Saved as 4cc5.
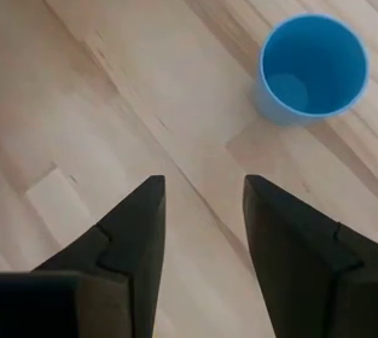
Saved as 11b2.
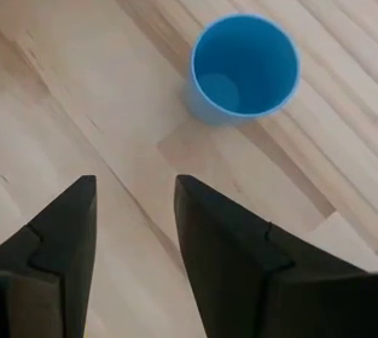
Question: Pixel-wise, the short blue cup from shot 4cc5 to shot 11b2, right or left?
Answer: left

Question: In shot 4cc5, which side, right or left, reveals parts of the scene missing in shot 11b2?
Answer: left

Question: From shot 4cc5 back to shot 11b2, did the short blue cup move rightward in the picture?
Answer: no

